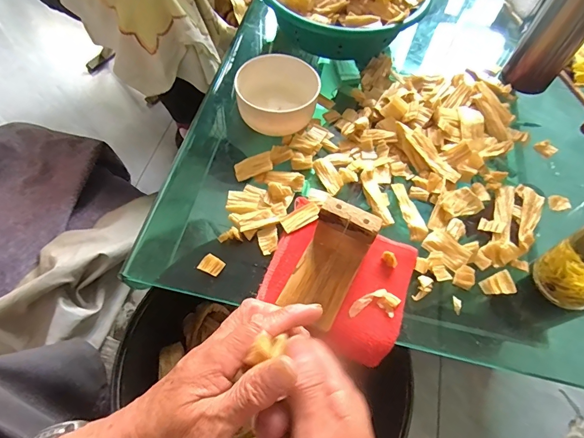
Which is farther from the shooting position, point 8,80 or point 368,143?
point 8,80

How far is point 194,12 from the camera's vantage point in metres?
0.707

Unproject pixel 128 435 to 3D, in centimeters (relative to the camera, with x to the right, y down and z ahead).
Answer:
(-9.9, 13.1, 22.6)

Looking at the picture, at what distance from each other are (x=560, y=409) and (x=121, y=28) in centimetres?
112.8

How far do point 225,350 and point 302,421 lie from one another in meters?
0.064

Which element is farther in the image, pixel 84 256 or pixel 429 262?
pixel 84 256

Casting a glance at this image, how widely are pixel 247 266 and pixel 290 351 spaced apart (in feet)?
0.591

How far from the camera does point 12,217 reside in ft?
2.162

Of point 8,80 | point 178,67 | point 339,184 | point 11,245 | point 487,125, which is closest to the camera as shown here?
point 339,184

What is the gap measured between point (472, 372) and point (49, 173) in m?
0.997

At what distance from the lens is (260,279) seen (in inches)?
16.10

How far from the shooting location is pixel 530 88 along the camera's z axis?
1.902ft

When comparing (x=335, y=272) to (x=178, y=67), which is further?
(x=178, y=67)

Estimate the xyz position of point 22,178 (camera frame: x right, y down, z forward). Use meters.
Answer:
(-0.548, -0.082, 0.761)

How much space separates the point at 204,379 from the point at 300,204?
0.262 m

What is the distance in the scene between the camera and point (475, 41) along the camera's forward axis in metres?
1.078

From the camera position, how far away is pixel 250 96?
1.723 feet

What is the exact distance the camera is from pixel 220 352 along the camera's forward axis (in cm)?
24.1

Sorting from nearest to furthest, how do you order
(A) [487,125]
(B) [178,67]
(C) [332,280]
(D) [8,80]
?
(C) [332,280] → (A) [487,125] → (B) [178,67] → (D) [8,80]

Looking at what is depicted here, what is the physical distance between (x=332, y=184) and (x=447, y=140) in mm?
180

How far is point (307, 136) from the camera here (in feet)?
1.683

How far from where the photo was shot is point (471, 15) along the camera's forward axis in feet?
3.424

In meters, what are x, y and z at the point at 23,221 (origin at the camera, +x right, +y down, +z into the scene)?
(-0.474, 0.004, 0.659)
